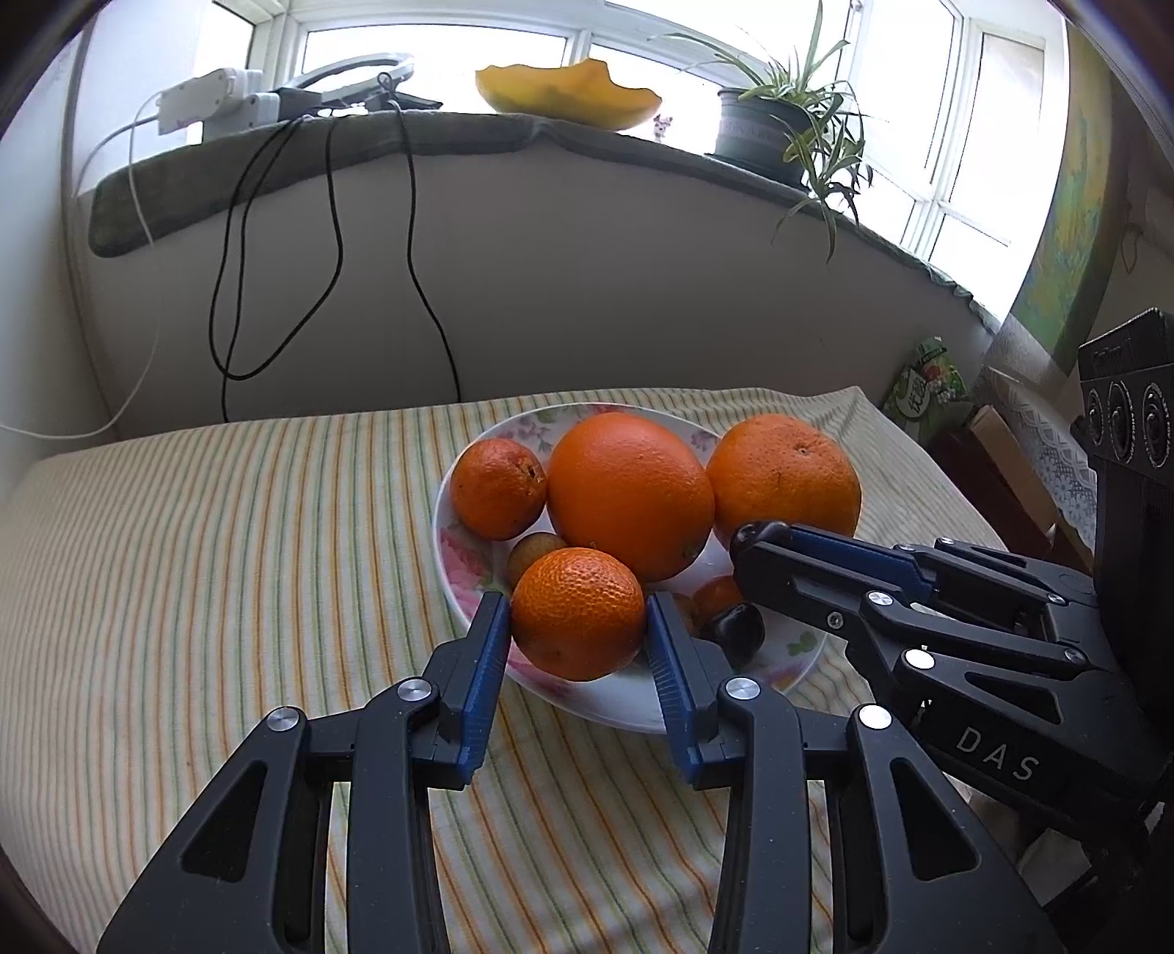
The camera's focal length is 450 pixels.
Q1. Does the small mandarin span less than 7 cm in width? Return a boolean.
A1. True

Q2. If the small mandarin at pixel <578, 613> had to go to where the flowered plate at pixel <624, 709> is, what would the move be in the camera's left/right, up/down and forward/back directions? [centimeters]
A2. Right: 1.5 cm, down: 3.9 cm, forward: 2.3 cm

